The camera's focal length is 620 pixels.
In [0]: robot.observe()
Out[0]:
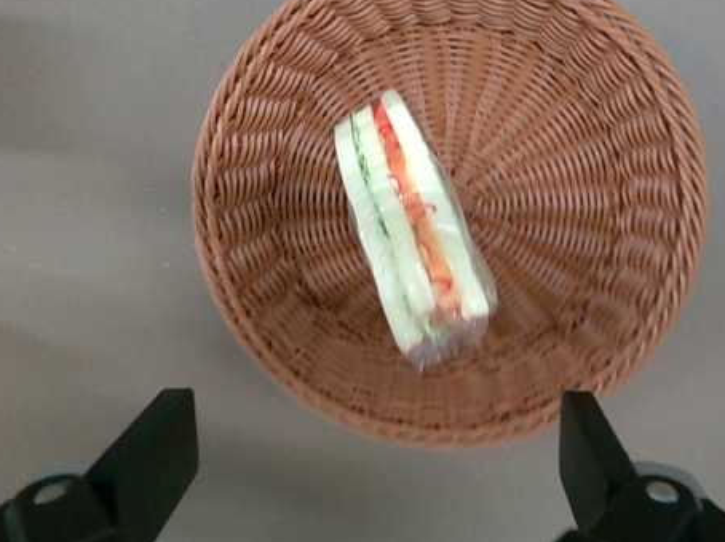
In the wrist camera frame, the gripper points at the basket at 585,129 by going up.
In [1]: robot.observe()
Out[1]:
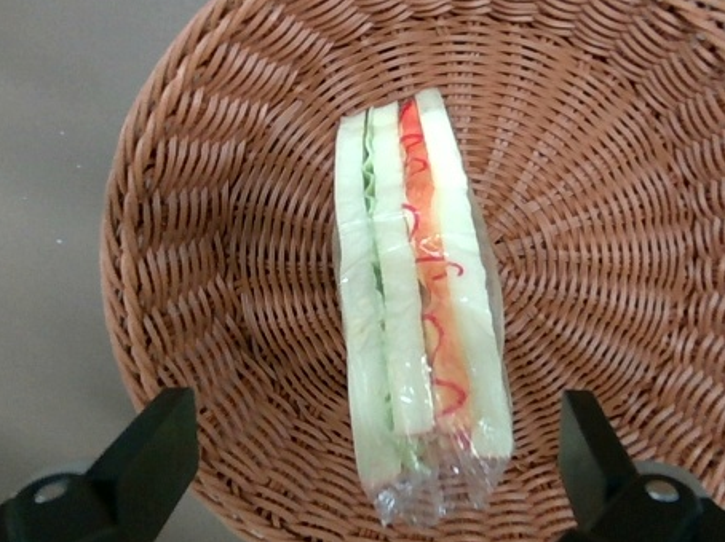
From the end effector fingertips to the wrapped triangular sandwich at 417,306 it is 42 mm.
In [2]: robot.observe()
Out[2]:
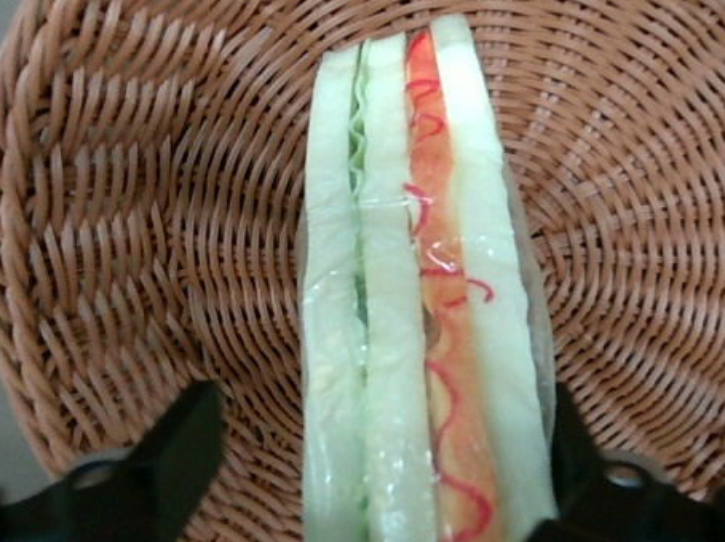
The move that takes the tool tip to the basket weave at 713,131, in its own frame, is 104 mm to the right, 68 mm up and 48 mm forward.
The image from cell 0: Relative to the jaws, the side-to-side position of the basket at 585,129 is 110 mm to the right.
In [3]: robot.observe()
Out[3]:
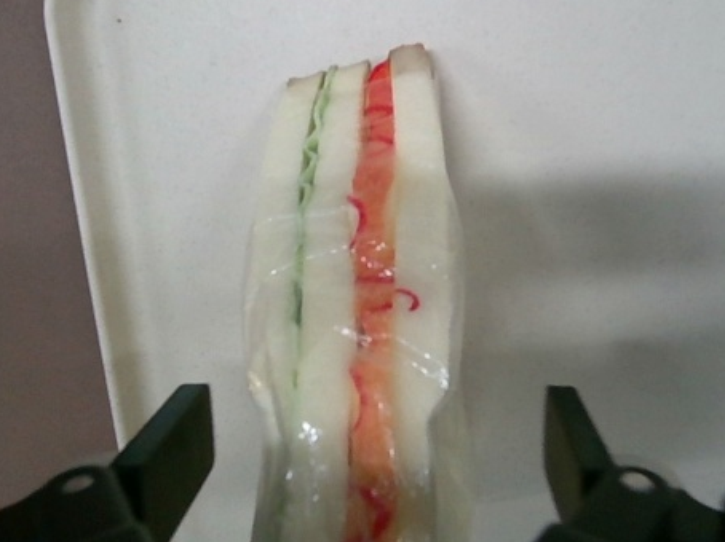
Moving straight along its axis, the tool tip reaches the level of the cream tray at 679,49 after 40 mm.
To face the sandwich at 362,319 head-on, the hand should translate 2 mm to the left and 30 mm up.
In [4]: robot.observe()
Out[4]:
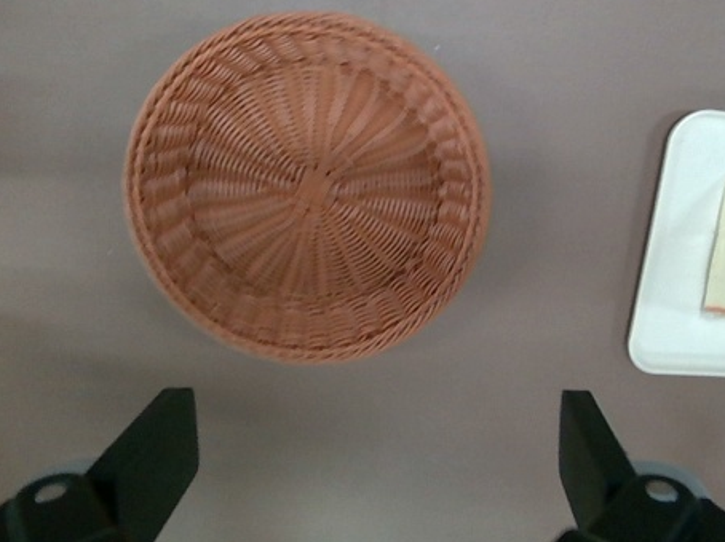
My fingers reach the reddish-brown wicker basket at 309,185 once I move 90 mm to the left, 3 mm up and 384 mm forward.
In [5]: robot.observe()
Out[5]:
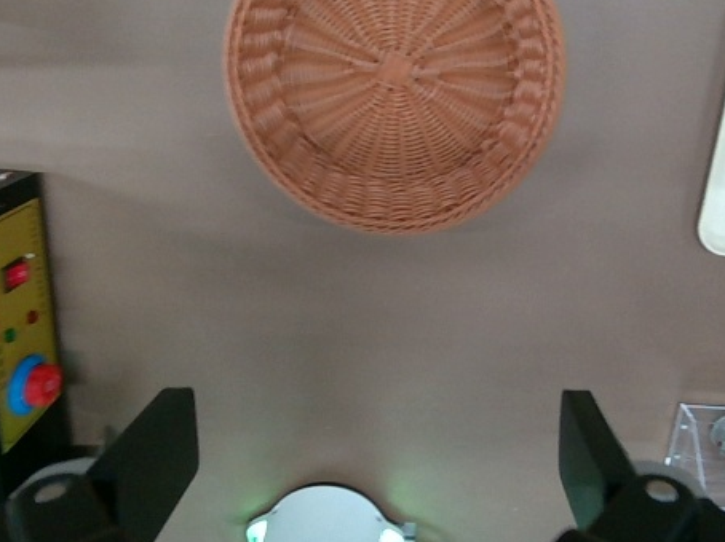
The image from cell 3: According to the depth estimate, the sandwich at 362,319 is 136 mm from the camera.
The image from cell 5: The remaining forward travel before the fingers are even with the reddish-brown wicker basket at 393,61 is 432 mm.
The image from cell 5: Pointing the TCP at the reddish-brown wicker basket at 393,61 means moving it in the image up.
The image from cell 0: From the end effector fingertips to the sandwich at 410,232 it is 150 mm.
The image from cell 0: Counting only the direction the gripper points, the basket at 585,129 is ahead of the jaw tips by 232 mm.
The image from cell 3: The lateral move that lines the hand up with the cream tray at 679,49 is 89 mm to the right.
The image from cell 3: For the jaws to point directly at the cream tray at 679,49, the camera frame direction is up.
